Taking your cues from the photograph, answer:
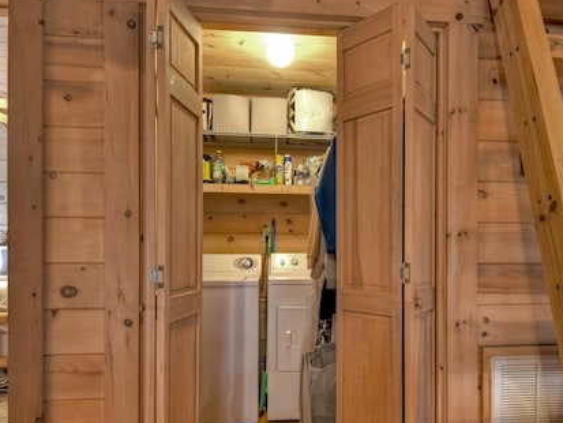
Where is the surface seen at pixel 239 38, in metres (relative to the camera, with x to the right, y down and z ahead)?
(-0.23, -0.98, 2.41)

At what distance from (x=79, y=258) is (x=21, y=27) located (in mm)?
857

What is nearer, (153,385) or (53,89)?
(153,385)

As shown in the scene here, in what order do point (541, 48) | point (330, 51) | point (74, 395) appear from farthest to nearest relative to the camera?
point (330, 51) > point (74, 395) > point (541, 48)

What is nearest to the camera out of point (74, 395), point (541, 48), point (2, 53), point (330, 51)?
point (541, 48)

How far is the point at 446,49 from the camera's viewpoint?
161cm

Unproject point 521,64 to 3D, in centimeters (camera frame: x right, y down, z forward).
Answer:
(79, -48, 130)

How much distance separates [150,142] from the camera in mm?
1293

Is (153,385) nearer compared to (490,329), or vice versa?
(153,385)

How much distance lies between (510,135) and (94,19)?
5.52 feet

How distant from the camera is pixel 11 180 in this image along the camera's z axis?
5.11ft

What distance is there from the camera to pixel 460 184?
1572 mm

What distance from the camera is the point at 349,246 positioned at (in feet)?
5.12

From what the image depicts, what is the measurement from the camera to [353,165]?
61.8 inches

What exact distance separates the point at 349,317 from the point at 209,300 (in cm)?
106

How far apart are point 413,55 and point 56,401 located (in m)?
1.81

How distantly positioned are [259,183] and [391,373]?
170 cm

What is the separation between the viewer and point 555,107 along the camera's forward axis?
1141 mm

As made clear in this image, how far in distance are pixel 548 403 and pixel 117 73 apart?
7.00 ft

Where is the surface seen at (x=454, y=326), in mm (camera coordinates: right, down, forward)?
(691, 459, 1523)

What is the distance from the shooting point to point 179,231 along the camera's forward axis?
56.6 inches

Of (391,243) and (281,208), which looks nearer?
(391,243)

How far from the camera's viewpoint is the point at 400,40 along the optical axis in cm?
144
